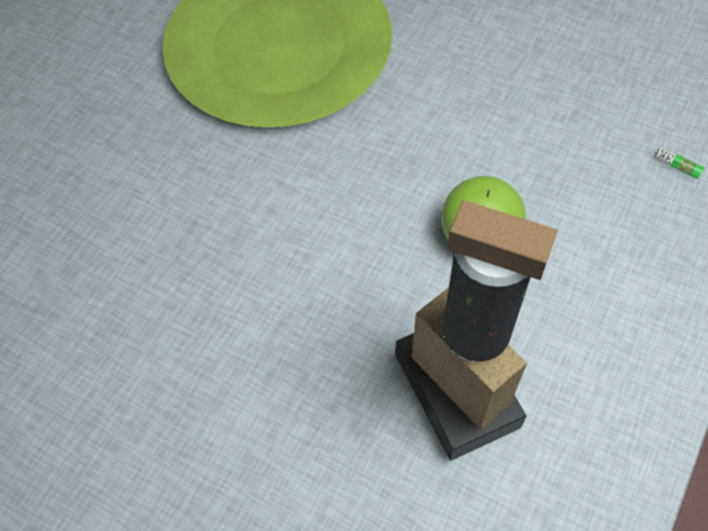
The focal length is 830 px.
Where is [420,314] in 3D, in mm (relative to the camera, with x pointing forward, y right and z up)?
(661, 53, -39)

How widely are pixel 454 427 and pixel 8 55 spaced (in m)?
0.687

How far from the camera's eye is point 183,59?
956mm

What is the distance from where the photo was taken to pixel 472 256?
528mm

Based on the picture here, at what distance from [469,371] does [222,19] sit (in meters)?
0.573

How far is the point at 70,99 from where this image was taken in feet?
3.112

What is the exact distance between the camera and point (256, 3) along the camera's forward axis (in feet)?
3.304

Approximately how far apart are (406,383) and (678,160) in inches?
14.73

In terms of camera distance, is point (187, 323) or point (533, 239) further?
point (187, 323)

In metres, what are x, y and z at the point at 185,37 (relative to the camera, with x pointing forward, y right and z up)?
(0.973, -0.198, 0.268)

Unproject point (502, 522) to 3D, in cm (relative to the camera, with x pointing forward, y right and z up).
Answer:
(70.6, 12.6, -21.9)

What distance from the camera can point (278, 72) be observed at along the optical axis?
95.3 cm

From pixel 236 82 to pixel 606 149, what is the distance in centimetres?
41.8

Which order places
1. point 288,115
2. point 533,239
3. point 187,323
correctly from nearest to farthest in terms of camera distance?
point 533,239 → point 187,323 → point 288,115

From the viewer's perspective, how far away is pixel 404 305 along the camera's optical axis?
0.808 metres

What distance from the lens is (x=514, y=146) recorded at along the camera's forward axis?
897mm

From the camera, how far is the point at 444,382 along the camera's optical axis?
0.710 m

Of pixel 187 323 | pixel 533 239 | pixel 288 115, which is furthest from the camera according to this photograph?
pixel 288 115

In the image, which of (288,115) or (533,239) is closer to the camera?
(533,239)

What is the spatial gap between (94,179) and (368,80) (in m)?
0.320

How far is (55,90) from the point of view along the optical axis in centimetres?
95.6

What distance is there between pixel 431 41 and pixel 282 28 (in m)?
0.178
